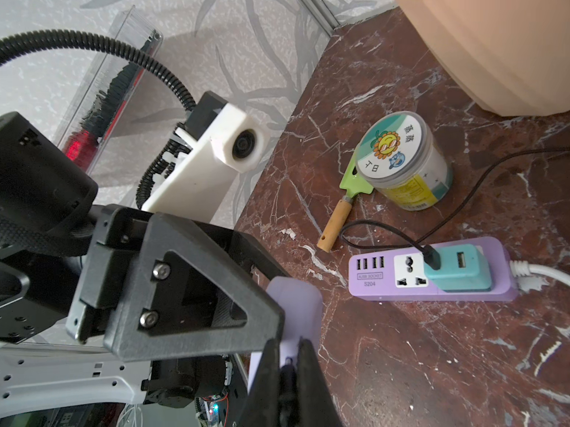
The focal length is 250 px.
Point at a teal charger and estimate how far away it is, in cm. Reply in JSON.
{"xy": [462, 274], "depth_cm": 19.6}
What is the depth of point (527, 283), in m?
0.222
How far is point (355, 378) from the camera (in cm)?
30.2
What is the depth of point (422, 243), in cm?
30.0
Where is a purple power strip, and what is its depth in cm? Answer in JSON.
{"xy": [381, 280], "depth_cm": 28.9}
